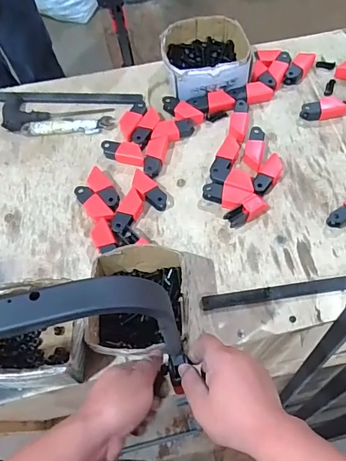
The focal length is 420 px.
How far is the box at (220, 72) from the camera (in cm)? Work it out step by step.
Opposite edges: (161, 56), (253, 56)
Physical size: about 19.3 cm
Size in pixels = 253 - 161 = 92 px
Depth = focal length * physical size / size in pixels = 420 * 19.3 / 92 = 88.1 cm
